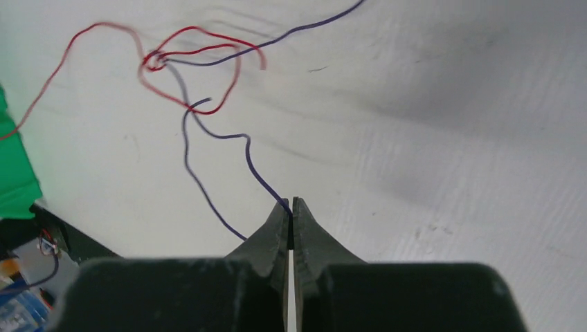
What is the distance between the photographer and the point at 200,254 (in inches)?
14.06

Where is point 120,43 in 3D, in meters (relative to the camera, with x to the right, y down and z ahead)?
(-0.160, -0.116, 0.274)

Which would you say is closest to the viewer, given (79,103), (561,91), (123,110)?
(561,91)

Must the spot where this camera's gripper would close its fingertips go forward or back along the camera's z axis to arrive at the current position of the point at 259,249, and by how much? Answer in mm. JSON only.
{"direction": "back", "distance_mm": 66}

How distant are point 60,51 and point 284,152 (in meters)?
0.288

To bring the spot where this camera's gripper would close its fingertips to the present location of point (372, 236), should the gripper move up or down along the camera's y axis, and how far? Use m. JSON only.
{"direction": "down", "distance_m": 0.034}

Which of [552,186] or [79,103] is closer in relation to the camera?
[552,186]

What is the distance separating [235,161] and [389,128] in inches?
5.41

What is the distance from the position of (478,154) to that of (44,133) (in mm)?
533

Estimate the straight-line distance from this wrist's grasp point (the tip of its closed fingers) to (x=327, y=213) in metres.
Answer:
0.096

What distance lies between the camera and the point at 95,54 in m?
0.298

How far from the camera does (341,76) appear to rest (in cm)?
18.9

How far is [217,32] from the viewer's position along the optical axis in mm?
220

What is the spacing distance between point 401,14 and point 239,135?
14.8cm

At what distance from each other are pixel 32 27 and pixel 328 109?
1.181 feet

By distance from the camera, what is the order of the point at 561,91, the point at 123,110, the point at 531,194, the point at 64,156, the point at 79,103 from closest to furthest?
the point at 561,91, the point at 531,194, the point at 123,110, the point at 79,103, the point at 64,156

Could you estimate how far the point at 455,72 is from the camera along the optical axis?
0.521 feet

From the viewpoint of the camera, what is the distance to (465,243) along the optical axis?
0.638 feet

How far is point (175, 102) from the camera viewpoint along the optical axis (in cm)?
27.2

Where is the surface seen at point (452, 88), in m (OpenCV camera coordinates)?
(0.087, -0.044, 0.163)

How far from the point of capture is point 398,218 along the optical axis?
0.211 meters

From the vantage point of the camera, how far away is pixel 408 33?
0.162 meters

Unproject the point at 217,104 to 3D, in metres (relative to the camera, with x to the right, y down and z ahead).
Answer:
(-0.064, -0.053, 0.249)

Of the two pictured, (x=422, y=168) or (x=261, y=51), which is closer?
(x=422, y=168)

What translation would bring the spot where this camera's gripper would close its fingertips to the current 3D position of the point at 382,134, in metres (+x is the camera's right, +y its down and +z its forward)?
(0.058, -0.040, 0.043)

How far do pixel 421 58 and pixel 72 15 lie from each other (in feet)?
1.071

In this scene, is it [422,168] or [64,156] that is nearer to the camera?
[422,168]
